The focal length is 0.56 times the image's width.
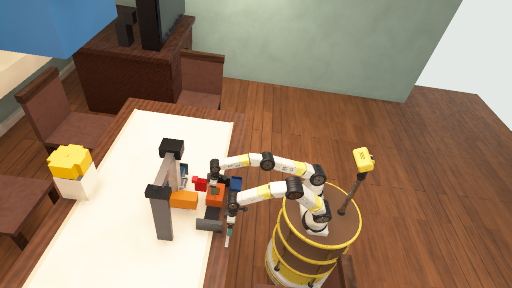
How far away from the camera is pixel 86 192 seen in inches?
78.97

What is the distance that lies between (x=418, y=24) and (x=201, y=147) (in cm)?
376.9

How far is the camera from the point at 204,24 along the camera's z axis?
14.605ft

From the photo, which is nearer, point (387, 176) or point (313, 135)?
point (387, 176)

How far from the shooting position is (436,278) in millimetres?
2808

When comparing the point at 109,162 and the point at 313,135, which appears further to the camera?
the point at 313,135

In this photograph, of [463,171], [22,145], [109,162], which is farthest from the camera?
[463,171]

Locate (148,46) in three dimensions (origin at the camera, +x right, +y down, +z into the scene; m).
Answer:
(-1.242, -1.127, 3.365)

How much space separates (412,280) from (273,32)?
3.666 meters

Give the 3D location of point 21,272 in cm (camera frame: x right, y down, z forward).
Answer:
(-134.9, 73.9, 167.5)

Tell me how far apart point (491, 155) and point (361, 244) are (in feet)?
9.692

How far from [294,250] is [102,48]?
298.4 centimetres

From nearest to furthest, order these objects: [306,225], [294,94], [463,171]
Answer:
[306,225]
[463,171]
[294,94]

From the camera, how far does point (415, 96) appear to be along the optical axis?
17.741 feet

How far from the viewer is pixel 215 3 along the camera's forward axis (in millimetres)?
4238

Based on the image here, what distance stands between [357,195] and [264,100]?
2079mm

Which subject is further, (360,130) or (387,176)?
(360,130)

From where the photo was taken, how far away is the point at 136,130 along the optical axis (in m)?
2.643

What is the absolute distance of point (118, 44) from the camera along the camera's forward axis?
11.192ft

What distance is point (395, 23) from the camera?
4277 millimetres

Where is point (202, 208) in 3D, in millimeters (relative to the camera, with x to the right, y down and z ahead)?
(-391, 472, 2130)

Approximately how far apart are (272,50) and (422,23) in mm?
2223

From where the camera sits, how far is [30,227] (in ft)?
8.727
